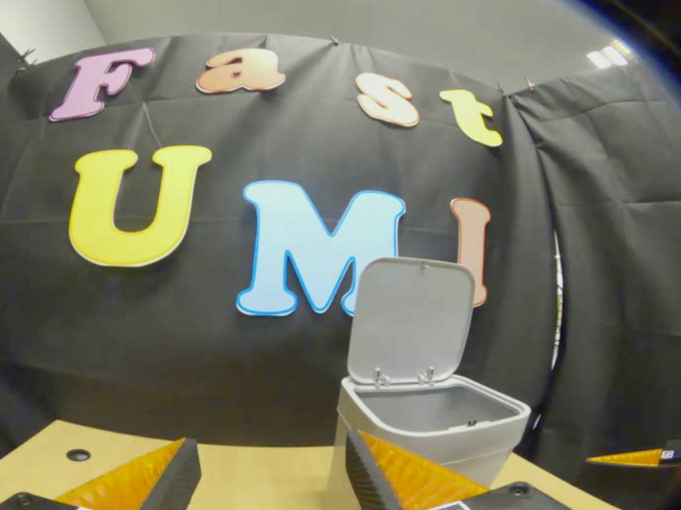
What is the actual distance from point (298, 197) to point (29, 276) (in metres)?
0.655

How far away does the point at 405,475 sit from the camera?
3.64 inches

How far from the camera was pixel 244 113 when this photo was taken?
68.3 cm

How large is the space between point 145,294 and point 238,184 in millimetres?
330

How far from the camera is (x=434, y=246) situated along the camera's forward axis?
766mm

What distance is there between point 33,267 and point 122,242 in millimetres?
248

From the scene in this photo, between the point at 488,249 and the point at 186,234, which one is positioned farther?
the point at 488,249

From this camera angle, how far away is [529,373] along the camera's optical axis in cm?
85.2

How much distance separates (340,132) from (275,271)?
1.408ft

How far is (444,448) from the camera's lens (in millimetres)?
240

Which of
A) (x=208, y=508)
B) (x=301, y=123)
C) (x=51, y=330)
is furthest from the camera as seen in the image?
(x=301, y=123)

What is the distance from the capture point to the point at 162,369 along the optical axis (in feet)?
1.735

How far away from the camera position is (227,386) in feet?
1.860

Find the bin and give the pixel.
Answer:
[418,430]

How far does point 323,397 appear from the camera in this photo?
2.065 feet

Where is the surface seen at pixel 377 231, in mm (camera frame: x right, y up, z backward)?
(86, 62, -716)

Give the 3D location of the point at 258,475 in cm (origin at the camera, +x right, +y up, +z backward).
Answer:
(-13.3, -48.0, -45.7)

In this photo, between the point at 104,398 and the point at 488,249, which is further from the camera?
the point at 488,249
